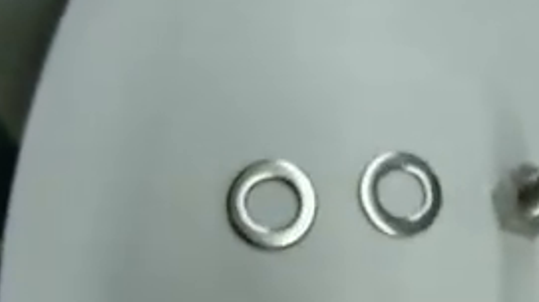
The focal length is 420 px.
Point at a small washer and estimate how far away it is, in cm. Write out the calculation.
Pixel: (271, 169)
Endpoints: (271, 159), (271, 249)
Size in pixels = 249 - 159 = 90 px
True size ~ 3.7 cm
Distance = focal length * true size / size in pixels = 420 * 3.7 / 90 = 17.3 cm
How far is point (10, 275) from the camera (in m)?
0.154
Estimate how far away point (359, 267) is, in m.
0.162
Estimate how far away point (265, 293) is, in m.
0.158
